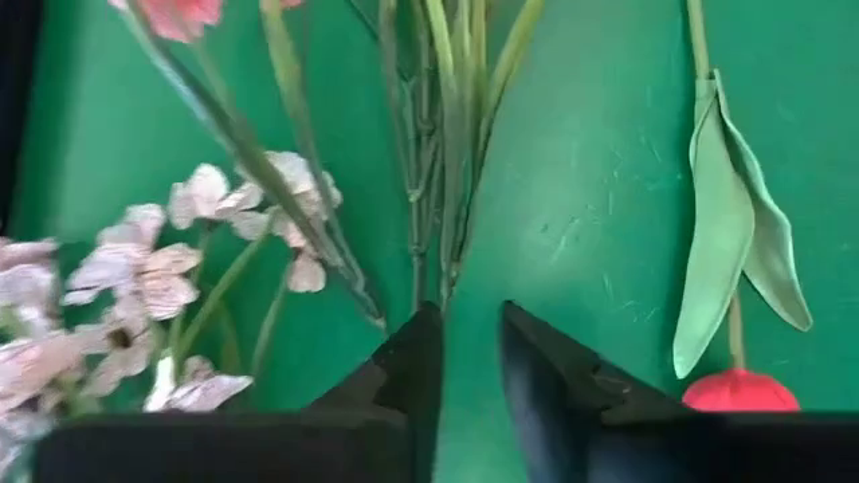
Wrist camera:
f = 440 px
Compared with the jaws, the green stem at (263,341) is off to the left.
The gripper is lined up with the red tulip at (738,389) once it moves nine centimetres right and four centimetres down.
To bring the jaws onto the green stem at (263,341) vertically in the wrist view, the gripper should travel three centimetres down.
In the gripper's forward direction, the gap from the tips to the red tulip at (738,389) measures two centimetres.
